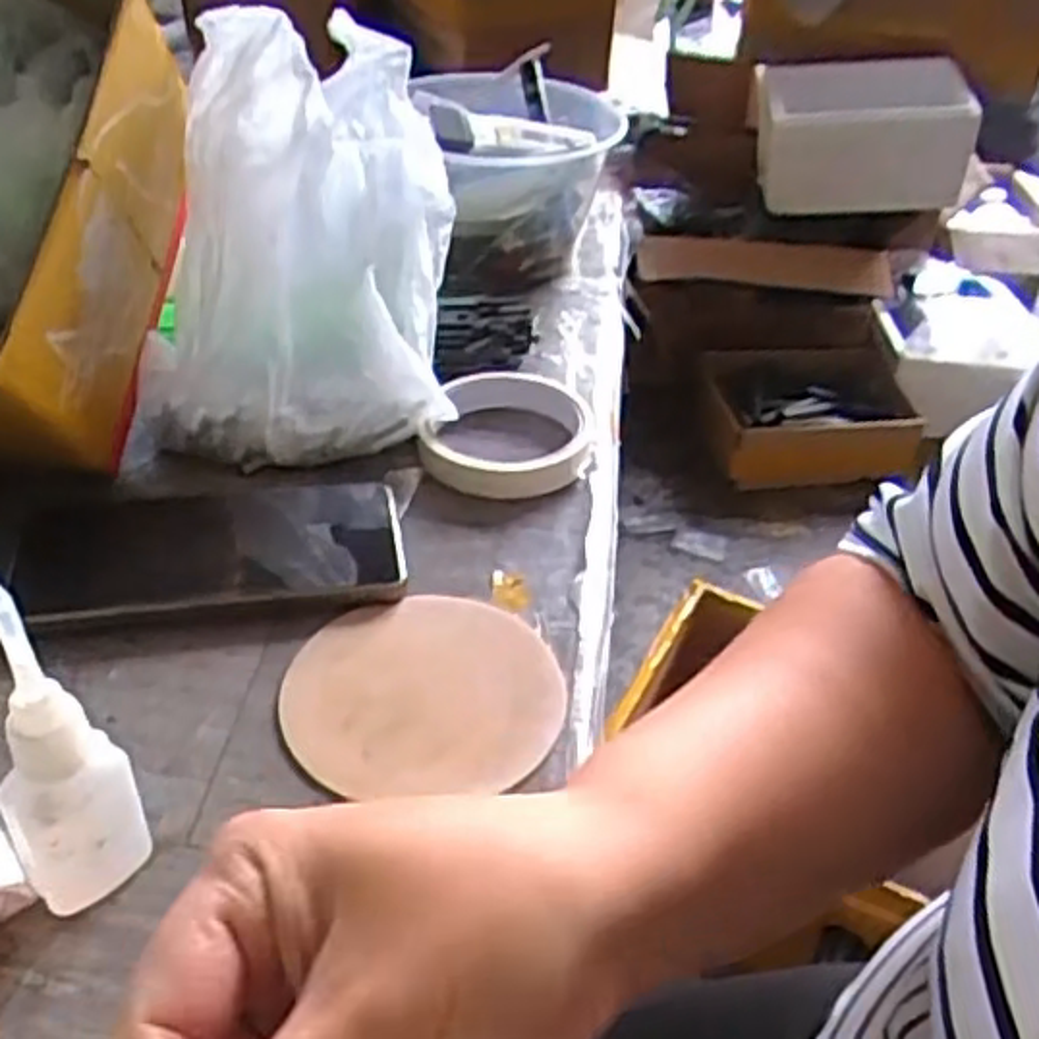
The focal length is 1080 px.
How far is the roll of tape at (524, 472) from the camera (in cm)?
55.0
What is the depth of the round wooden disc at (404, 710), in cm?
42.5
